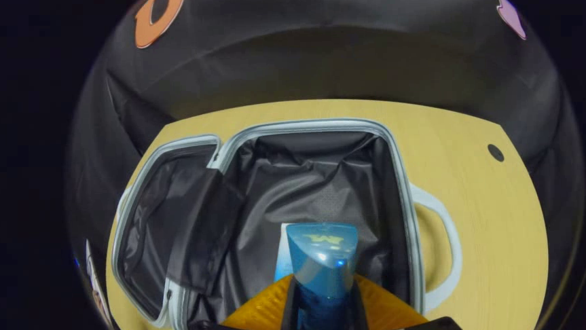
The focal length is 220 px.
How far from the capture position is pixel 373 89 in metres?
0.51

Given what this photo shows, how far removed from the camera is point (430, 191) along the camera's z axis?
29.3 cm

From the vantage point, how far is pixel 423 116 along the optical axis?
1.396ft

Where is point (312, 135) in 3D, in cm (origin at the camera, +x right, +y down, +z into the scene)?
(2.8, -5.1, 33.0)

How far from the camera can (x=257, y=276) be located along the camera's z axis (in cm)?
24.3

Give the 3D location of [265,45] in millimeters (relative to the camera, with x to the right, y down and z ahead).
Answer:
(-72, -317, 445)

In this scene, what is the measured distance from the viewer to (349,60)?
46.2cm

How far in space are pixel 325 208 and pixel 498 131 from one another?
0.48m

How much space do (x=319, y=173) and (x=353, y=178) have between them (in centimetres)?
5.2

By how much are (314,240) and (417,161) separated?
12.55 inches

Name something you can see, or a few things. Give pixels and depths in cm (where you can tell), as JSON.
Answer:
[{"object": "table", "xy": [498, 244], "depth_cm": 20.0}, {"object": "suitcase", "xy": [403, 197]}, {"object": "blue bottle", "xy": [322, 251], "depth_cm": 9.1}]

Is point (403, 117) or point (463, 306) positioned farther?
point (403, 117)

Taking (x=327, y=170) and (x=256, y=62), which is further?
(x=256, y=62)

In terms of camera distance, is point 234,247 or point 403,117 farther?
point 403,117

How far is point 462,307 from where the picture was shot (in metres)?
0.16

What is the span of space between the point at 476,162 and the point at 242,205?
419 mm

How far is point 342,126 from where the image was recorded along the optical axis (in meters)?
0.31

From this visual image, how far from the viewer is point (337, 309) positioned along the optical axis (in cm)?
9.4
